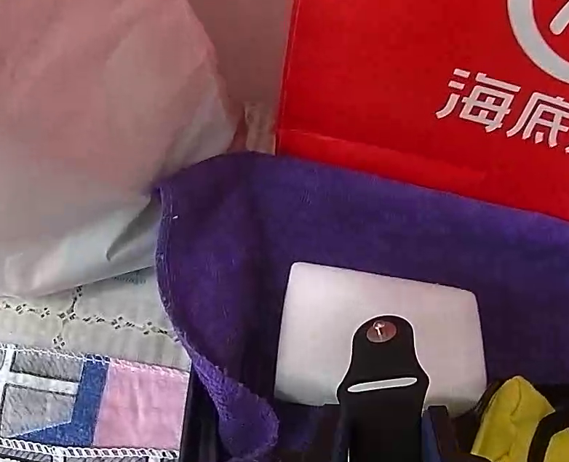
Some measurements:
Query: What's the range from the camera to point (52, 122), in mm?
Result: 120 millimetres
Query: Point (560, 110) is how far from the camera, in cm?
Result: 16.5 centimetres
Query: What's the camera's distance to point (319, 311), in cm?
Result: 16.4 centimetres
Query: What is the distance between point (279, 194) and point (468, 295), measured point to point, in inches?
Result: 3.7 inches
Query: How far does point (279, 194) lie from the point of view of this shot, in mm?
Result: 198 millimetres
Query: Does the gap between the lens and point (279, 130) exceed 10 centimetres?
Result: yes
